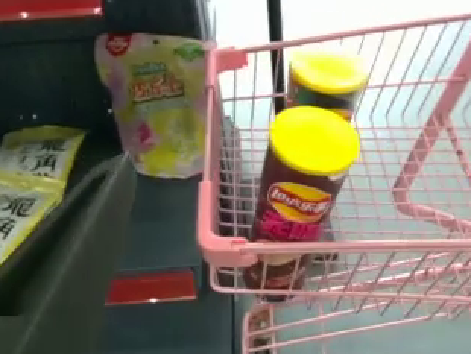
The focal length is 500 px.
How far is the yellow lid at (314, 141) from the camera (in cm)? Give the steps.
Real size ≈ 6.6 cm
Edges: (271, 141), (359, 141)
Apparent size = 359 - 271 = 88 px
Depth = focal length * real size / apparent size = 500 * 6.6 / 88 = 37.5 cm
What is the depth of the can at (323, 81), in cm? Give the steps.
Real size ≈ 6.4 cm
Edges: (291, 75), (364, 90)
Apparent size = sqrt((364 - 291)^2 + (90 - 75)^2) = 75 px
Depth = focal length * real size / apparent size = 500 * 6.4 / 75 = 42.7 cm
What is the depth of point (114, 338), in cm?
99.4
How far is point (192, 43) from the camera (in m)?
0.671
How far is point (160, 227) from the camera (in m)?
0.697
